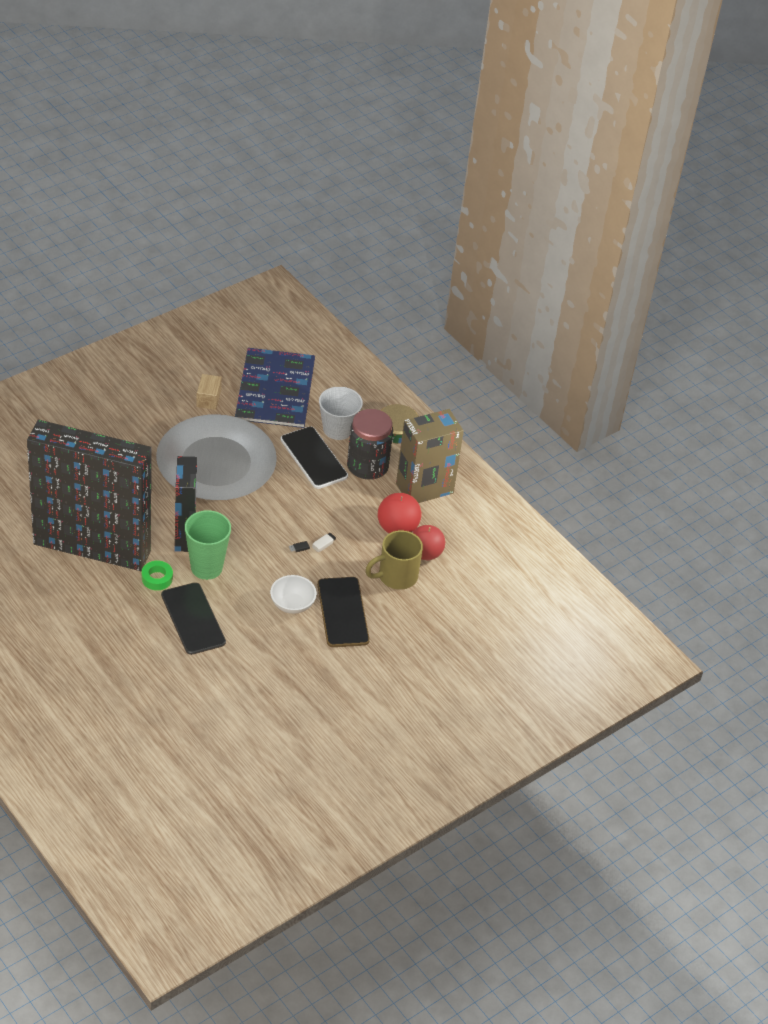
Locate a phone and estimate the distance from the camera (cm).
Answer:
(314, 457), 396.3 cm

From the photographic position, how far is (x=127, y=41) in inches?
238.96

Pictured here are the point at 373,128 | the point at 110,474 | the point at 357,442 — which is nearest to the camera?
the point at 110,474

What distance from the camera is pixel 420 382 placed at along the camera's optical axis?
516.2cm

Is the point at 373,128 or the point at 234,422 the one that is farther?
the point at 373,128

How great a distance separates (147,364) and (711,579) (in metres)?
1.494

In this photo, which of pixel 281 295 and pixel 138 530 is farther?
pixel 281 295

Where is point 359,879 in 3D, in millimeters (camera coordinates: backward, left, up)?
(-3333, 40, -605)

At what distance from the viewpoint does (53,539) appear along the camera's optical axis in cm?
373.3

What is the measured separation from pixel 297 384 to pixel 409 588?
1.858ft

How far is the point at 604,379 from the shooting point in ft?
16.032

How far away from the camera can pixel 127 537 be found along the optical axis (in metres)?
3.677

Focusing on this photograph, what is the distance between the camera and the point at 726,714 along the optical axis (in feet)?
14.800

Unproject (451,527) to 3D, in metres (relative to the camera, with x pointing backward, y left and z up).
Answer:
(-3.878, -0.129, -0.030)

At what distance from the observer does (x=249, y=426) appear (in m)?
3.996

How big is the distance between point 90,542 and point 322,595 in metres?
0.436

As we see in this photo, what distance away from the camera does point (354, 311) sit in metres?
5.326

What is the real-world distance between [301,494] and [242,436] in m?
0.184
